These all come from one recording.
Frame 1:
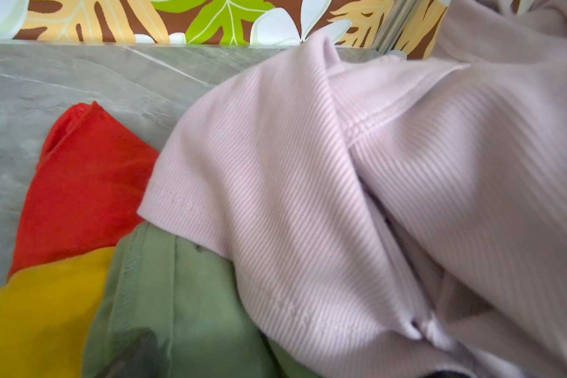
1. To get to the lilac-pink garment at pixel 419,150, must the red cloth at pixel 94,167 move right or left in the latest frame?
right
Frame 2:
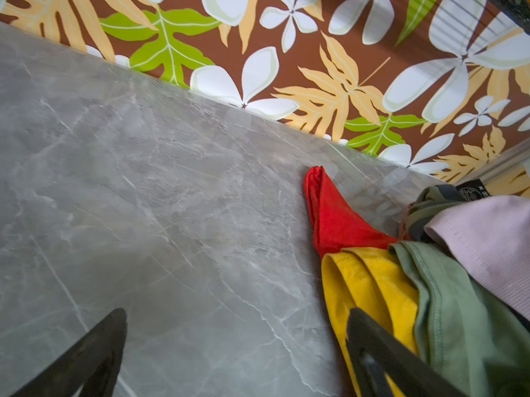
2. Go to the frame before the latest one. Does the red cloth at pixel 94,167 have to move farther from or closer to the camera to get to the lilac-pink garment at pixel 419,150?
closer
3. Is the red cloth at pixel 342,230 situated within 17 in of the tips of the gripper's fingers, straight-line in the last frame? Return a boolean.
true
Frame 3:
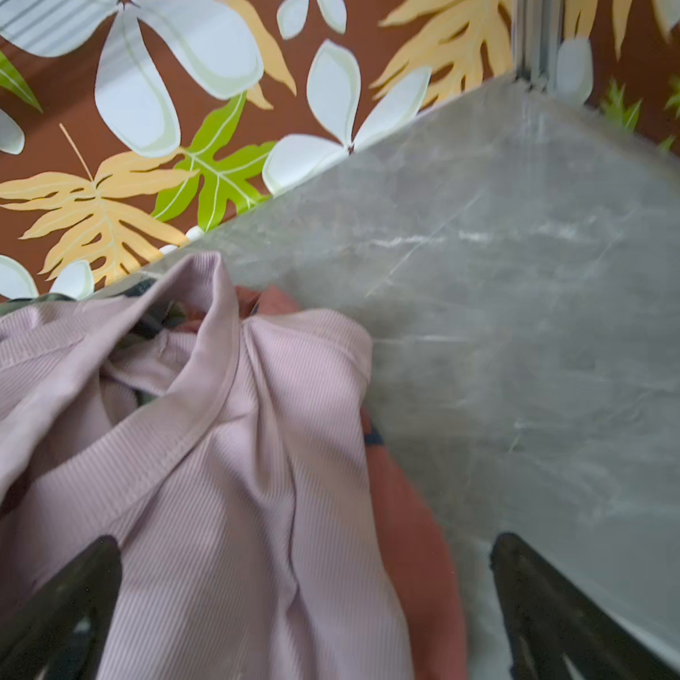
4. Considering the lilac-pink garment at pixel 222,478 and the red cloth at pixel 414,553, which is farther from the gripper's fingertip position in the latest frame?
the red cloth
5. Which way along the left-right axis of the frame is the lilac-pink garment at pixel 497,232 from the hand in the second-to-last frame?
right
